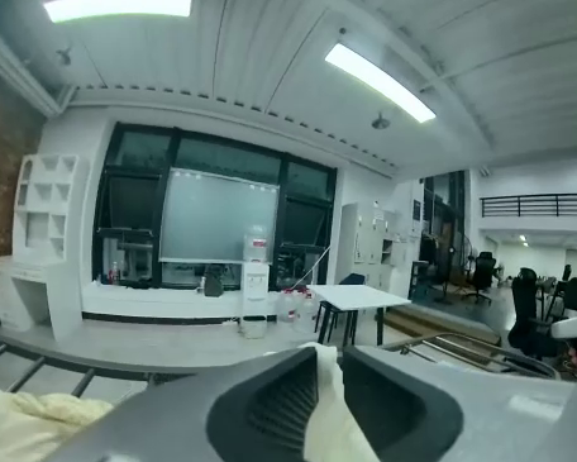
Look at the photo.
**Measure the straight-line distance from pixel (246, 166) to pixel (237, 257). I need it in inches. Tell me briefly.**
The real-world distance between pixel (246, 166) and pixel (237, 257) is approximately 53.8 inches.

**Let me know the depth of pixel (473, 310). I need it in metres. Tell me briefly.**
Relative to the camera, pixel (473, 310) sits at a depth of 2.114 metres.

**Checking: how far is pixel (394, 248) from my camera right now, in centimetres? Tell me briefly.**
In this image, the depth of pixel (394, 248) is roughly 282.4 centimetres.

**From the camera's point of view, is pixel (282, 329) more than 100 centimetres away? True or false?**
True

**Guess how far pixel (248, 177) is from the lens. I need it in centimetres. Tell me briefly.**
Pixel (248, 177) is at a depth of 290.7 centimetres.

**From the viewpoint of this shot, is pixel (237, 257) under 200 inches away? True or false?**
True

